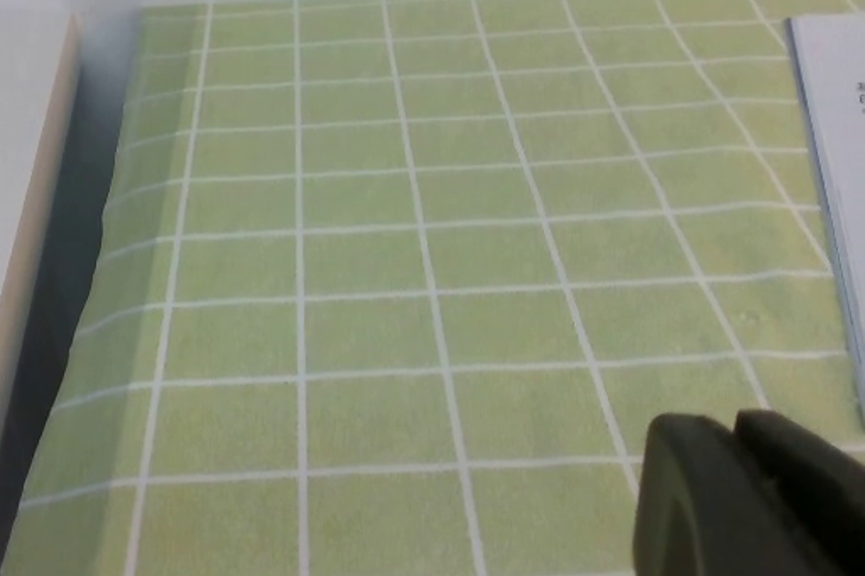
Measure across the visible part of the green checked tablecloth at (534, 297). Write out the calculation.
True size ≈ 27.8 cm
Endpoints: (92, 297), (835, 297)
Apparent size = 835 - 92 = 743 px
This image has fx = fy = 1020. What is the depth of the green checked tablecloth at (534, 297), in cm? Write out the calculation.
Depth = focal length · true size / apparent size = 1020 · 27.8 / 743 = 38.2 cm
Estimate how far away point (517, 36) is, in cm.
55.5
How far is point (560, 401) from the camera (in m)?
0.341
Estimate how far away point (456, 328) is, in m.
0.371
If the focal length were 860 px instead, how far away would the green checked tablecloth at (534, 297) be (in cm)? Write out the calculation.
Depth = focal length · true size / apparent size = 860 · 27.8 / 743 = 32.2 cm
